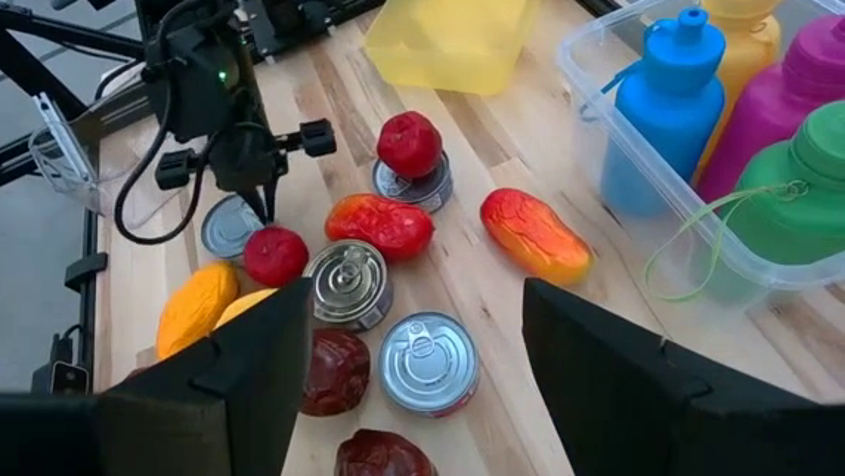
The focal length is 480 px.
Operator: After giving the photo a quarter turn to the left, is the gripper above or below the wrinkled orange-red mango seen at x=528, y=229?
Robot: below
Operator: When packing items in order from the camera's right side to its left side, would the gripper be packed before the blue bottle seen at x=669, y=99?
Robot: no
